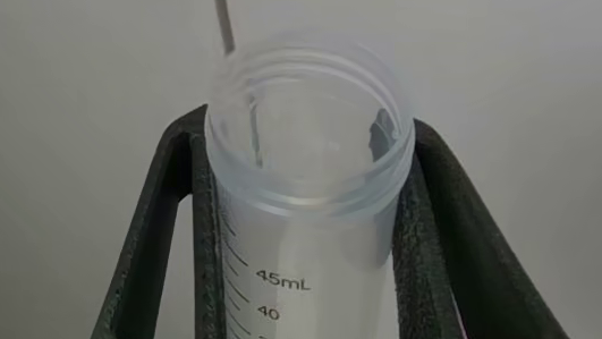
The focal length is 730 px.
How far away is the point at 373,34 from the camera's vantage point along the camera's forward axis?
324 millimetres

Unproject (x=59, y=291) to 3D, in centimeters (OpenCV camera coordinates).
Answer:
(-22.2, 11.2, 65.8)

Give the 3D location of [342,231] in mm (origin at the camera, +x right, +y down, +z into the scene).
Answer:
(6, 9, 112)

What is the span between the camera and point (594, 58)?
287mm

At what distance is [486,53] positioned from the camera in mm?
305

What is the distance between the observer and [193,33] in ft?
1.22

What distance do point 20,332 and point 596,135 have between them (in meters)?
0.66

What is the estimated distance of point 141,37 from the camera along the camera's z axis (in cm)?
39.3

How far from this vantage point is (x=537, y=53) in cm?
29.6

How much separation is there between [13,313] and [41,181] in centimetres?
26.3

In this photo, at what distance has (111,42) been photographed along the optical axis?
40.7cm

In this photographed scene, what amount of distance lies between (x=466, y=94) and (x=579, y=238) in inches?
3.41

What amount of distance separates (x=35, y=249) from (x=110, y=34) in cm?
29.5

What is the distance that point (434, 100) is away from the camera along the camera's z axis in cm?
33.1

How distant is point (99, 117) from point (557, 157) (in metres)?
0.28

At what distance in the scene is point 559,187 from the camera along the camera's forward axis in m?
0.33

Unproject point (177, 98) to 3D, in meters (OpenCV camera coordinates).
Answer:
(-0.070, -0.040, 0.410)
